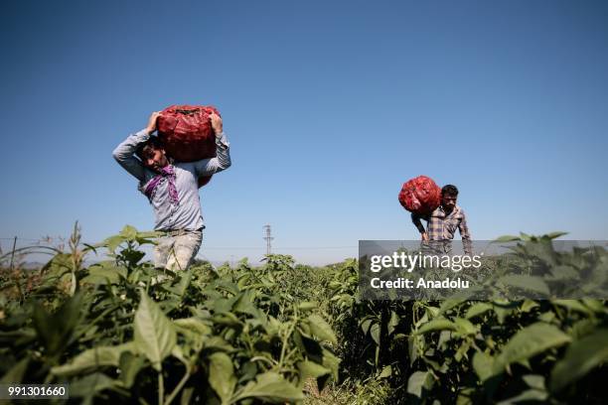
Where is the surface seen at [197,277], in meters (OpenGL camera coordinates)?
(-0.59, -0.42, -1.97)

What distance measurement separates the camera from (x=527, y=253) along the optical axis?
127 centimetres

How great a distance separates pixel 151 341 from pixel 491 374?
2.95ft

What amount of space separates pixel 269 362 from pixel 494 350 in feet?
2.61

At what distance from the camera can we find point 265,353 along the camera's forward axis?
1.12m

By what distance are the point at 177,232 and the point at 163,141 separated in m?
0.86

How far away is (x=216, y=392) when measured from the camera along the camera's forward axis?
3.37ft

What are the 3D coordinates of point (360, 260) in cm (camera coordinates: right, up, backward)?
(46, -48, -291)

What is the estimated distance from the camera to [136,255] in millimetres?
1452

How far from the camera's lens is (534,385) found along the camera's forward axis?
81 cm

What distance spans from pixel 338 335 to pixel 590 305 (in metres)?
3.84

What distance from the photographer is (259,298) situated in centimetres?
210

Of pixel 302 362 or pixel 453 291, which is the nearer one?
pixel 302 362

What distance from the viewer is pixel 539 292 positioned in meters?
1.06

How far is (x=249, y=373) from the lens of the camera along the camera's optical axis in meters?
1.04

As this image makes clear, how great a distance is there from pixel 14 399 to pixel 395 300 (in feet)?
7.53

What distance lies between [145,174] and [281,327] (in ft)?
9.01

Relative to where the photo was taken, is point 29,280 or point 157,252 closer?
point 29,280

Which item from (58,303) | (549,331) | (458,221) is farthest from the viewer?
(458,221)

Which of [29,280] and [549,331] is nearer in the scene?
[549,331]

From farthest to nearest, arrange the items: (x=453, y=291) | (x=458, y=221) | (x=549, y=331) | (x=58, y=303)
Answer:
(x=458, y=221), (x=453, y=291), (x=58, y=303), (x=549, y=331)

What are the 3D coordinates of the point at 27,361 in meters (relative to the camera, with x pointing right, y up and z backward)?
(-0.59, -0.34, -0.76)

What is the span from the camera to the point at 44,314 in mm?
816
